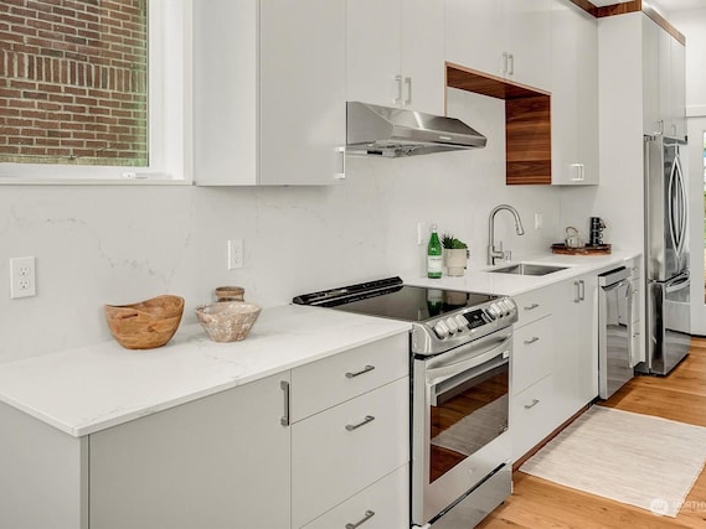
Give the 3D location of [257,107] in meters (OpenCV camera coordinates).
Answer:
(-0.31, -0.52, 2.12)

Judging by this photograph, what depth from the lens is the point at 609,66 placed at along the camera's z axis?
4.82 m

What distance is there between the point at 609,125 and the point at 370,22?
2.91 metres

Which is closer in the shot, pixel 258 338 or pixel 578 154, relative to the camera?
pixel 258 338

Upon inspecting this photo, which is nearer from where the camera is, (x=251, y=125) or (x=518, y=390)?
(x=251, y=125)

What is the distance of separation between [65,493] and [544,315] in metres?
2.53

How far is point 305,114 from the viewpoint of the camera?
229 cm

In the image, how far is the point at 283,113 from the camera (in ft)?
7.21

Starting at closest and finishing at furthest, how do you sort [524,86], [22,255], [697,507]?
[22,255]
[697,507]
[524,86]

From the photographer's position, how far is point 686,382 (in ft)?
15.3

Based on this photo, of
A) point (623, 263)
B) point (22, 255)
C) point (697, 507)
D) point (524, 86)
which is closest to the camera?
point (22, 255)

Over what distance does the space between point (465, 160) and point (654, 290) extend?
1.96 metres

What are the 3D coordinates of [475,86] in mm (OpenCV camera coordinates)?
(689, -1003, 3653)

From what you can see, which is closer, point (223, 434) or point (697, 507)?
point (223, 434)

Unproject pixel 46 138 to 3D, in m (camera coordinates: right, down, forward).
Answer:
(-0.93, -0.38, 1.95)

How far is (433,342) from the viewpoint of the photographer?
2273 millimetres

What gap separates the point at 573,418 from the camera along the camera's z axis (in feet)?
12.7

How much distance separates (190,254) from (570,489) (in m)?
2.02

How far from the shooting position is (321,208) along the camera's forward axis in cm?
282

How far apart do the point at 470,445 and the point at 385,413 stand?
1.83ft

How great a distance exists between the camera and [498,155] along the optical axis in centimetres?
417

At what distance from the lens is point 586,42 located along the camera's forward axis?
4.62 m

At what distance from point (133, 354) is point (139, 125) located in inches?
32.2
